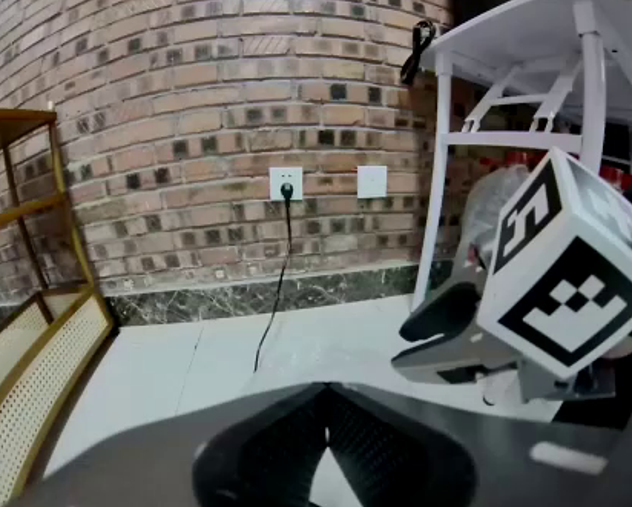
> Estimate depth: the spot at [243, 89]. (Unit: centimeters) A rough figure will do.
49 cm.
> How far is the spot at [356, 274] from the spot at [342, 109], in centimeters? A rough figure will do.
47 cm.
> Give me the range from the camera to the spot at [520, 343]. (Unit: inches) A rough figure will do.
3 in.
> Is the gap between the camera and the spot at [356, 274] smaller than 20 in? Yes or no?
No.
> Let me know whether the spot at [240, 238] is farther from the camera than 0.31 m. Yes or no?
Yes.
